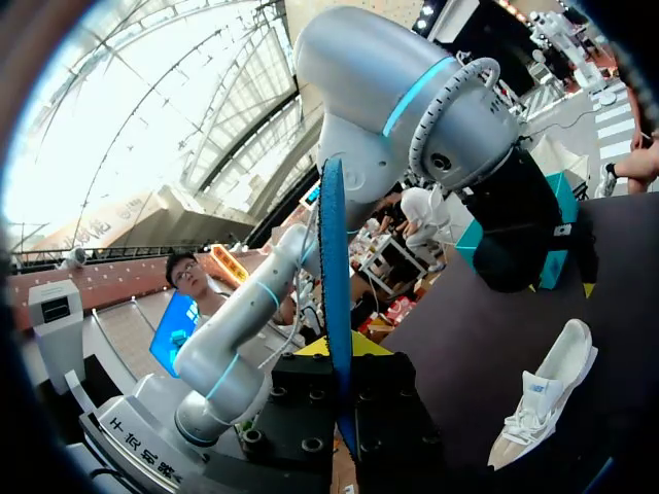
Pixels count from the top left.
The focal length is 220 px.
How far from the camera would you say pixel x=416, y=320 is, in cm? 83 cm
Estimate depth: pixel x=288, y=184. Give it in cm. 733 cm
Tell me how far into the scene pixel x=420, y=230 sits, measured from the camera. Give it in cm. 237 cm
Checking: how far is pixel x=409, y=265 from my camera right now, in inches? 107 in
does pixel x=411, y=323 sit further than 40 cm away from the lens yes
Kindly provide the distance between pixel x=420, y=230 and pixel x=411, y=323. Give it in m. 1.73 m
